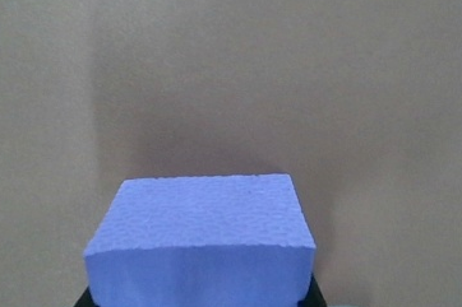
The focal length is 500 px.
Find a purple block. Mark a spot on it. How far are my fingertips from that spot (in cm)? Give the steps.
Where the fingertips would meet: pixel (206, 279), depth ≈ 16.4 cm
Purple block: pixel (201, 260), depth ≈ 11.7 cm
Ahead = object depth - fingertip depth = 11.7 - 16.4 = -4.7 cm
Right of the fingertips ≈ 0.2 cm
Down from the fingertips ≈ -2.2 cm
Total distance = sqrt(ahead^2 + right^2 + down^2) = sqrt((-4.7)^2 + 0.2^2 + (-2.2)^2) = 5.2 cm
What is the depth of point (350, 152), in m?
0.182
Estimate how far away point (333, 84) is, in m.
0.178
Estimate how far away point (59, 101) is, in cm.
17.6
